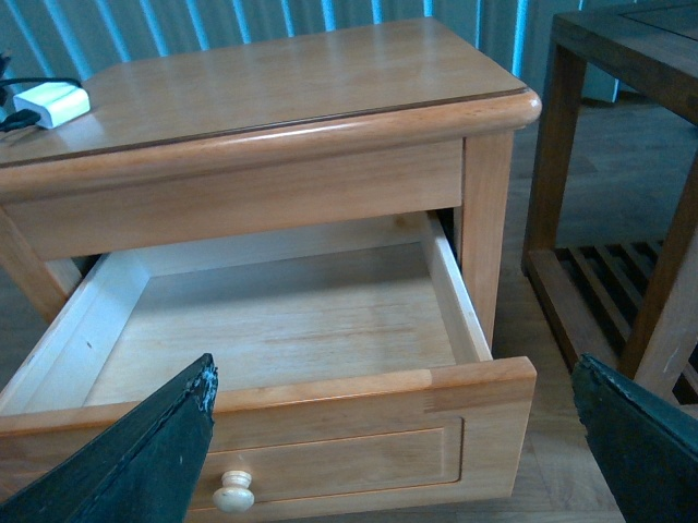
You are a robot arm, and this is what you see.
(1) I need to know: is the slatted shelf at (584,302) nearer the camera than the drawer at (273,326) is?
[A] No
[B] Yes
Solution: A
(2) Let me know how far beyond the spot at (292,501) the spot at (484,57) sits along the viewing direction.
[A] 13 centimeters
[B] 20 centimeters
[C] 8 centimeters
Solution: C
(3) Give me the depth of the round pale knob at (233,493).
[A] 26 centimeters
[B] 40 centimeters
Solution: A
